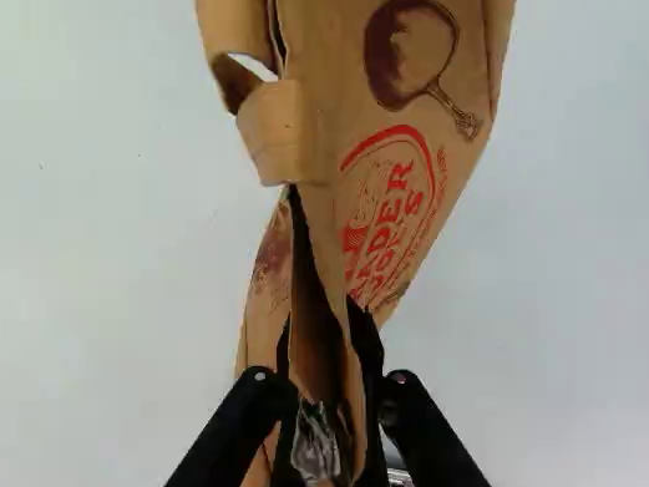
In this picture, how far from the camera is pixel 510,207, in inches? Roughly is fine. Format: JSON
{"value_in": 22}
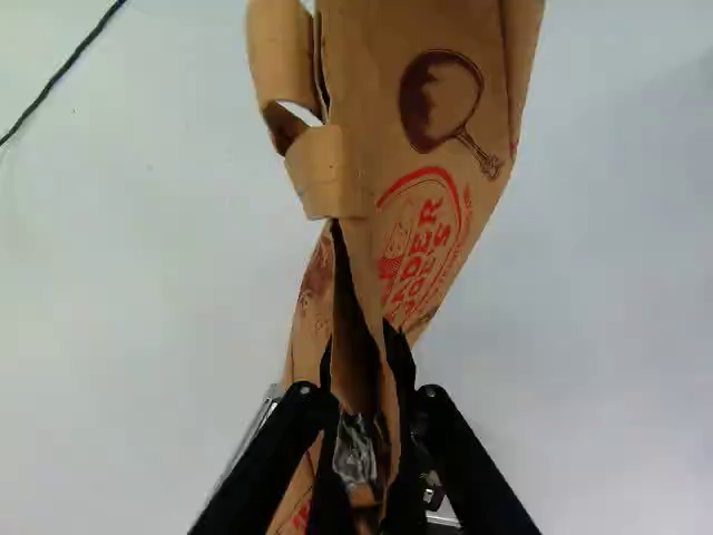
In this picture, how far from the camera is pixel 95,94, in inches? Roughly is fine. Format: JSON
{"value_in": 23}
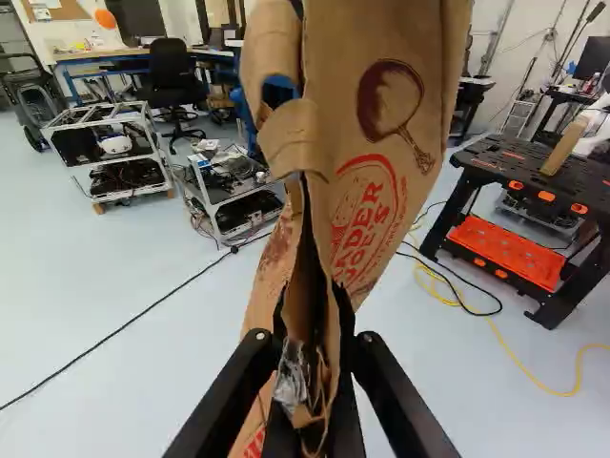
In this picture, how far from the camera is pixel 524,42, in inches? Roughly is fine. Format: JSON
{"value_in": 131}
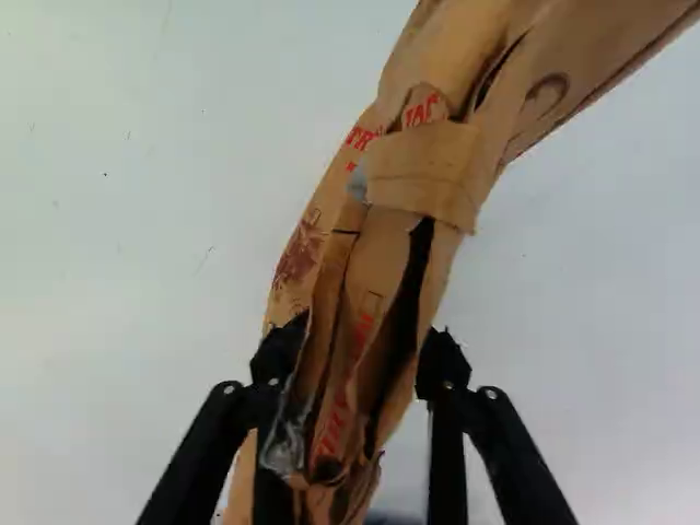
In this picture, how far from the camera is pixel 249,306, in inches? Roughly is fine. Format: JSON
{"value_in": 16}
